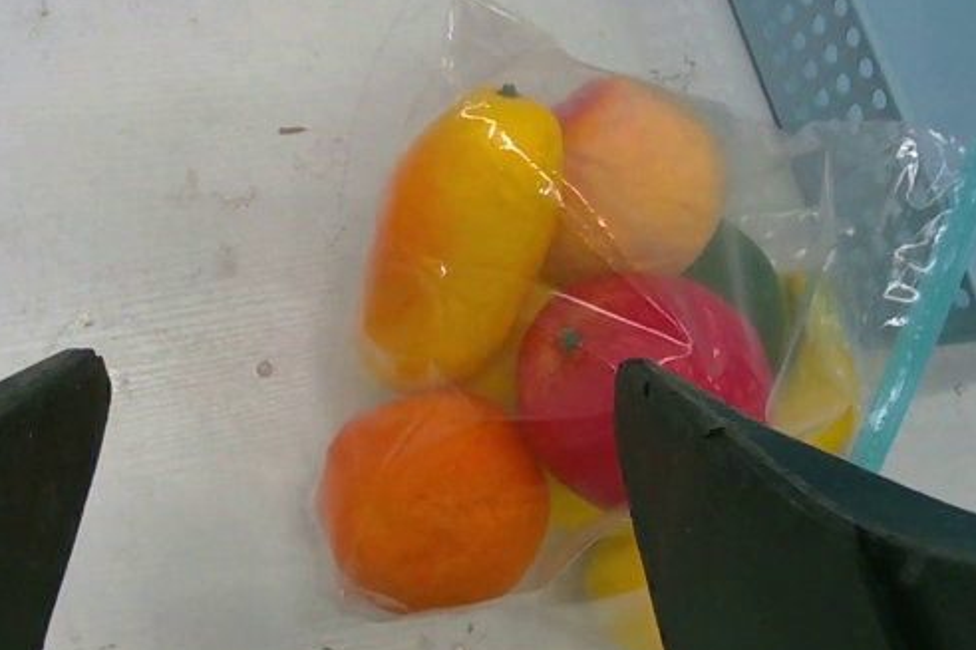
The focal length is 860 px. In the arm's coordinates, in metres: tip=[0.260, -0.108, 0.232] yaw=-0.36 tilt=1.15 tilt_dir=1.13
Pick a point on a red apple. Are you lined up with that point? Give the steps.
Red apple: pixel (629, 317)
Going straight down, the gripper lands at: (286, 443)
Offset right in the image ≈ 0.091 m
Offset up in the image ≈ 0.030 m
Image right, in the arm's axes = (cos(yaw), sin(yaw)) = (cos(-0.36), sin(-0.36)) = (0.936, -0.352)
Image up, in the arm's axes = (-sin(yaw), cos(yaw)) = (0.352, 0.936)
Move = offset right × image right + offset up × image up = 0.091 × (0.936, -0.352) + 0.030 × (0.352, 0.936) = (0.096, -0.004) m
Goal = tip + move = (0.260, -0.108) + (0.096, -0.004) = (0.356, -0.112) m
Length of the move = √(0.096² + (-0.004)²) = 0.096 m
Lined up (within 0.02 m)? 0.096 ≥ 0.02, so no
